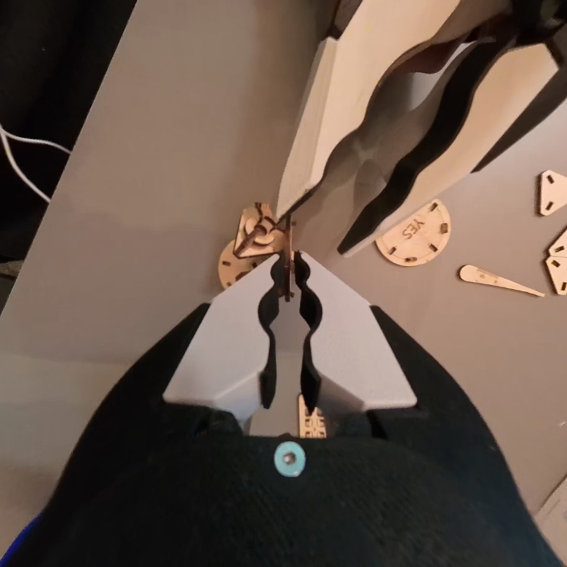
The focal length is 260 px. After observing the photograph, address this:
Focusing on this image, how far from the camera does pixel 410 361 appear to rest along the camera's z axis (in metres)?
0.073

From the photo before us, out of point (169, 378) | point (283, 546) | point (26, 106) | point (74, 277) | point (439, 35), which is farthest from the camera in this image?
point (74, 277)

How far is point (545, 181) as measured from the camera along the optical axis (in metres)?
0.169

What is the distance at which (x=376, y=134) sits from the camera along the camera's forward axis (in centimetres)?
18.0

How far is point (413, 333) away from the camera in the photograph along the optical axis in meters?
0.200

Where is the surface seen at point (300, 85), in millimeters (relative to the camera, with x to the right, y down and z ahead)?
(12, -139, 180)

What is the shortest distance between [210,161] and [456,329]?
22.4 centimetres

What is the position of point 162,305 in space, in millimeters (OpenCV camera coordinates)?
(-99, 18, 221)

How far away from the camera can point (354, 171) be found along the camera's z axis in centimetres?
18.6

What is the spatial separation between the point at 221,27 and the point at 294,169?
0.523ft

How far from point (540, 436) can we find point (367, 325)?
23.4 cm

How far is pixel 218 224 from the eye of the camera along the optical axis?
0.669 ft

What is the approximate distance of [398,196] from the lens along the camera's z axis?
112 millimetres

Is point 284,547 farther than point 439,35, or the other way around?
point 439,35

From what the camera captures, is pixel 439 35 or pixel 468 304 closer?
pixel 439 35

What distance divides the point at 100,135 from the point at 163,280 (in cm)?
11.9

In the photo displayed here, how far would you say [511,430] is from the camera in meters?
0.204

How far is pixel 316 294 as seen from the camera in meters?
0.099

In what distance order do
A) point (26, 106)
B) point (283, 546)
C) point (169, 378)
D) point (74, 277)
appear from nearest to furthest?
point (283, 546) → point (169, 378) → point (26, 106) → point (74, 277)

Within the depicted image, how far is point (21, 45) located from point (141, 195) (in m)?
0.103

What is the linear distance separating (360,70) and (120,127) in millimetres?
194

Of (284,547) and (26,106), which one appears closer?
(284,547)

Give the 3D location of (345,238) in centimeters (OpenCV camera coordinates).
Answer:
(3.2, -2.3, 13.2)
